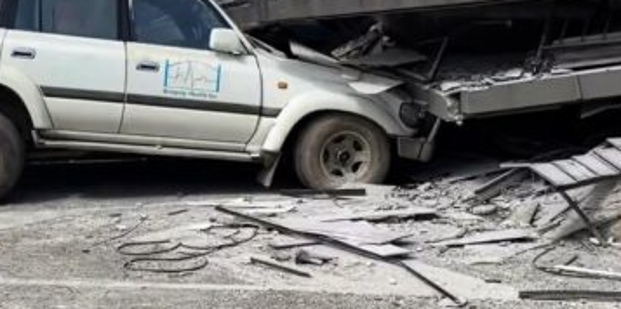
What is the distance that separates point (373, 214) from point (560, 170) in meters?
1.31

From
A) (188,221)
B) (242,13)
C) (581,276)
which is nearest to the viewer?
(581,276)

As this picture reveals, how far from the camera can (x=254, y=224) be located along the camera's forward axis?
7194 mm

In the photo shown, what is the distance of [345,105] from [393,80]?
55 cm

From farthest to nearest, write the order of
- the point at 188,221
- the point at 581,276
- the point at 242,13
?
the point at 242,13
the point at 188,221
the point at 581,276

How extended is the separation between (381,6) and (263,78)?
3.53 feet

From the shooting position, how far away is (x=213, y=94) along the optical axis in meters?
8.09

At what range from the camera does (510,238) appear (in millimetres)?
6708

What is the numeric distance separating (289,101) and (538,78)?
1911mm

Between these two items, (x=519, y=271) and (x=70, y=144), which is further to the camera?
(x=70, y=144)

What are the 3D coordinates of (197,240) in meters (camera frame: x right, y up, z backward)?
(-0.73, -0.56, -6.90)

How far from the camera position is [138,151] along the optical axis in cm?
820

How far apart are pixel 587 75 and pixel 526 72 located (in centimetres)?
56

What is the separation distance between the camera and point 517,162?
8.05m

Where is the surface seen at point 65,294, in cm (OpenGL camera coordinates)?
(-132, -75, -575)

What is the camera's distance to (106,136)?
811cm

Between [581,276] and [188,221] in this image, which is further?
[188,221]

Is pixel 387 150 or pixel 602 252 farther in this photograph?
pixel 387 150

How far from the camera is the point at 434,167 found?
881cm

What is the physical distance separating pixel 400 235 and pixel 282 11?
2.56m

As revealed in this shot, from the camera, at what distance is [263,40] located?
9446 mm

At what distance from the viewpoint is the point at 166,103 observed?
26.5ft

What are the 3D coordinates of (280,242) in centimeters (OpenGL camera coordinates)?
(-19, -56, -675)
